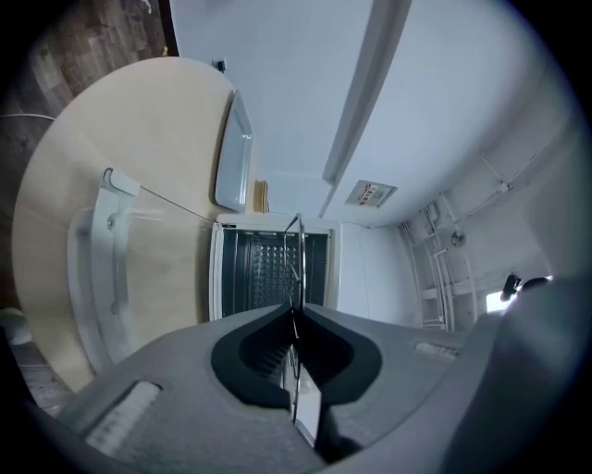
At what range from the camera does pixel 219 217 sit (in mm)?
258

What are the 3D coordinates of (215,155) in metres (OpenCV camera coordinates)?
(-0.167, -0.173, 0.259)

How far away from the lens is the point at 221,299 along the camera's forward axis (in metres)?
0.25

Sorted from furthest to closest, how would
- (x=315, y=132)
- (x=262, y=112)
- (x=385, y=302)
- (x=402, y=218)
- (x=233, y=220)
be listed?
(x=402, y=218) > (x=385, y=302) > (x=315, y=132) > (x=262, y=112) > (x=233, y=220)

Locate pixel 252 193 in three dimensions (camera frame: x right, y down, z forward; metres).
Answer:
(-0.189, -0.193, 0.625)

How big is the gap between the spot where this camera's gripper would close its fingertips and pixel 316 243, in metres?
0.20

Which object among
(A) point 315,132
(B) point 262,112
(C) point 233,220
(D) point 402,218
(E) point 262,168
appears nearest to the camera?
(C) point 233,220

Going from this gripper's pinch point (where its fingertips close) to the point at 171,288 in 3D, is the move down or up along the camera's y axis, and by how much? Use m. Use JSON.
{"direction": "down", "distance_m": 0.024}

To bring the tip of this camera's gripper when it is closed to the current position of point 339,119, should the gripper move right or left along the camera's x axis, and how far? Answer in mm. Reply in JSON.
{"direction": "right", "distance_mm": 391}

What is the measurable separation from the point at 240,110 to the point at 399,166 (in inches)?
60.23

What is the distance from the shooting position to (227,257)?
0.28 meters

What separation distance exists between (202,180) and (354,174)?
1.45 metres

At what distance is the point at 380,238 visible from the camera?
7.037 feet

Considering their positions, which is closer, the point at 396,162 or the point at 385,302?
the point at 396,162

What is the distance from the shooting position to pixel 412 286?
183.4 centimetres

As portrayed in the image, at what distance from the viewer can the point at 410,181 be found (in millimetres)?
1299

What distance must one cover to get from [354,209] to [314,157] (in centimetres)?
95.6

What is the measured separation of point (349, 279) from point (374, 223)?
42.16 inches

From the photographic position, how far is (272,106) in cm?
86.3

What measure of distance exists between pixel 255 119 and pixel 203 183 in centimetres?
115.1

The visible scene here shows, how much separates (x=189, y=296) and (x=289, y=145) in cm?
140.2

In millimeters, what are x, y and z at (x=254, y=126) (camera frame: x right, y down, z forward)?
(-330, -952, 1018)

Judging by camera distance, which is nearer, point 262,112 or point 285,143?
point 262,112

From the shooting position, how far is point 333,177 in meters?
1.55

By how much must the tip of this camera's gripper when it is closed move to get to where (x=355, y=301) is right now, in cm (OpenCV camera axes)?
(85.8, 85.8, 160.7)

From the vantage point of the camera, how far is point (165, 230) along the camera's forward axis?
0.485 feet

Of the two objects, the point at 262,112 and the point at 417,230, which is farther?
the point at 417,230
